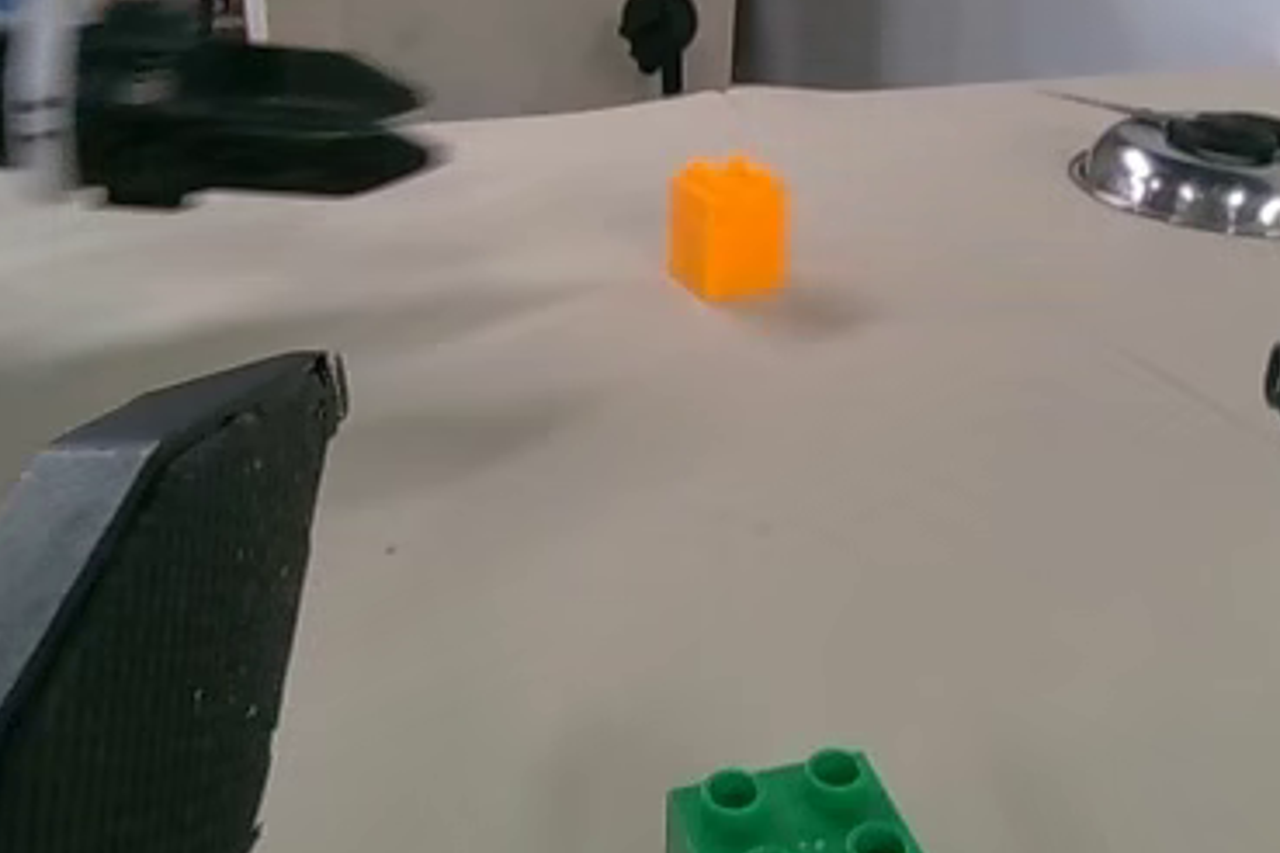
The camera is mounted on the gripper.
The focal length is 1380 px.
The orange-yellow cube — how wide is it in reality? 1.7 in
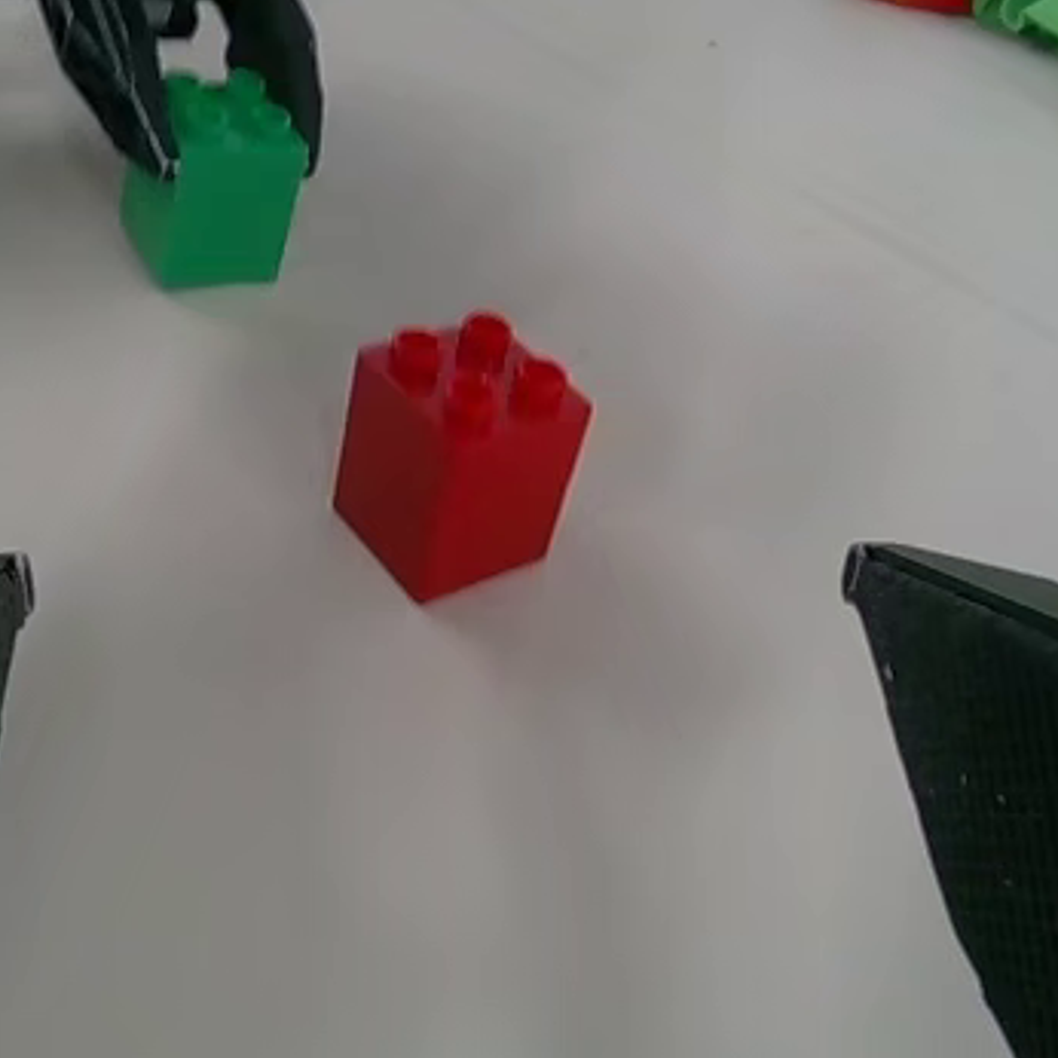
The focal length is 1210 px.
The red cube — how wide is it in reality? 1.8 in
